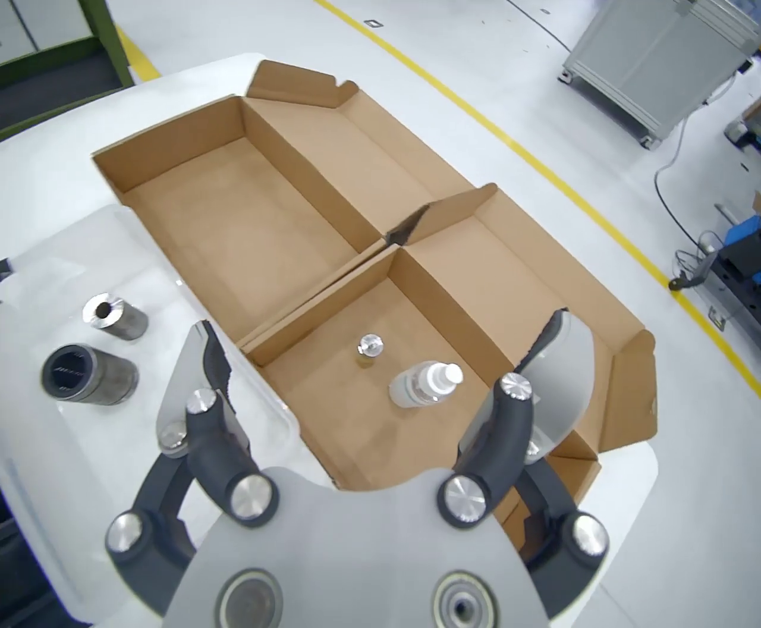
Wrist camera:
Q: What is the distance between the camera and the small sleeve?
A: 28.0 cm.
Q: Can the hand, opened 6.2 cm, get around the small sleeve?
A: Yes.
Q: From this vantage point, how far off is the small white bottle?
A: 24.1 cm.
